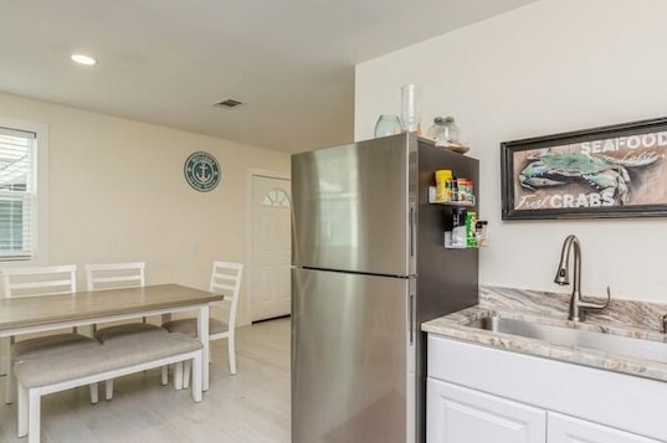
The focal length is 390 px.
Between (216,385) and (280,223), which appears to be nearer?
(216,385)

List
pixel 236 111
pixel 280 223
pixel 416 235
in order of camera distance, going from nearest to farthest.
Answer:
pixel 416 235
pixel 236 111
pixel 280 223

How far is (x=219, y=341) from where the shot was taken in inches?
168

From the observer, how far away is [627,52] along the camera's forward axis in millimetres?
1673

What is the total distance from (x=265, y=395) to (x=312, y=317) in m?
1.42

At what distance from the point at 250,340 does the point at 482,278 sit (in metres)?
3.07

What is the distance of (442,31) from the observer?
86.2 inches

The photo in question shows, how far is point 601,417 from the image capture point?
120 centimetres

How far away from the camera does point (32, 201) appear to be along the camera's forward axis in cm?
337

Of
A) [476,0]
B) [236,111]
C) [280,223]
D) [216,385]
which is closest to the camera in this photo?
[476,0]

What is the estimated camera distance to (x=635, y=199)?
1610 mm

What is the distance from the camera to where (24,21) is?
2078mm

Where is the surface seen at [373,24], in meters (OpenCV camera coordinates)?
(0.21, -1.06, 2.10)

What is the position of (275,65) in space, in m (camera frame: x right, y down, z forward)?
(-0.40, -1.05, 2.62)

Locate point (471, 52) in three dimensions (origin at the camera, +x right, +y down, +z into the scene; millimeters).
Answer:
(750, -918, 2125)

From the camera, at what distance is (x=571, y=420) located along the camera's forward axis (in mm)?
1256

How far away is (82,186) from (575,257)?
156 inches

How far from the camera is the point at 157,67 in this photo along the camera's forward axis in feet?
8.77

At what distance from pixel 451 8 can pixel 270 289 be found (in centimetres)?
423

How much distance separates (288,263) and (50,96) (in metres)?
3.37

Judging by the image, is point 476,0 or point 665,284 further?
point 476,0

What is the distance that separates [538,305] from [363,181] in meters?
1.04

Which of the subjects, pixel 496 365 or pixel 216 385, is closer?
pixel 496 365
